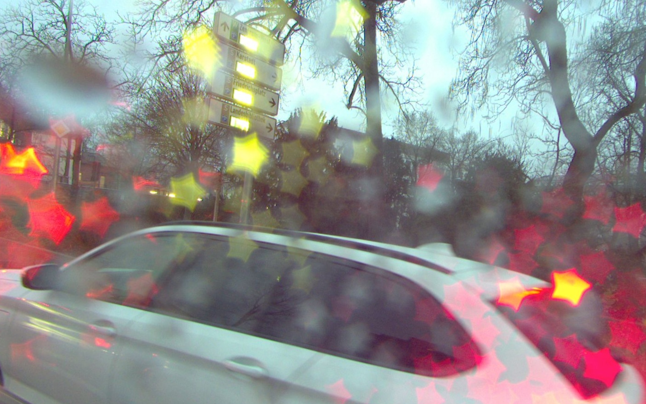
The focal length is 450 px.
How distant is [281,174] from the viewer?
105 ft

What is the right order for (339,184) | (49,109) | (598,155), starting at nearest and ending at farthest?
(598,155), (49,109), (339,184)

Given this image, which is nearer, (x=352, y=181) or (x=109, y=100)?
(x=109, y=100)

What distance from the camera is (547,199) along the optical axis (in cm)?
769

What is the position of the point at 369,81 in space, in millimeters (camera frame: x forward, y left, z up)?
(1820, -187, 453)

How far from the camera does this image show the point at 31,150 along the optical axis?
14534 mm

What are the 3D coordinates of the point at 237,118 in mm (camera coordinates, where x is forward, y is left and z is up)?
(10124, 1802, 1714)

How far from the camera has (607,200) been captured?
23.7 feet

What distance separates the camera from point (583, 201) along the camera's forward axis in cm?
718

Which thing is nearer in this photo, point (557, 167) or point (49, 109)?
point (557, 167)

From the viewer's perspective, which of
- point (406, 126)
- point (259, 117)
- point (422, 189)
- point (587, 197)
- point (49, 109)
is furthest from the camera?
point (422, 189)

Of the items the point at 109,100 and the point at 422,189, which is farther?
the point at 422,189

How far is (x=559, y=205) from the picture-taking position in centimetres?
743

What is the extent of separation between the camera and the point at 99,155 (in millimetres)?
15423

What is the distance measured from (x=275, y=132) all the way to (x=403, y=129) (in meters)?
9.10

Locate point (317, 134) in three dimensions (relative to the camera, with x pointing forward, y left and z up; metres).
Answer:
(33.78, 0.30, 4.72)

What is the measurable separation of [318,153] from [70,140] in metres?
21.3

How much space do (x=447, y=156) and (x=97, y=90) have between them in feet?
106

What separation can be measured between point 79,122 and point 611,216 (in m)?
18.4

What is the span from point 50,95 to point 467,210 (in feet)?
42.5

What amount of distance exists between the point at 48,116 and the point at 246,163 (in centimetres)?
1825

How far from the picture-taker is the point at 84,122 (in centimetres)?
1506

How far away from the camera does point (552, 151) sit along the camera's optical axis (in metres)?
10.6
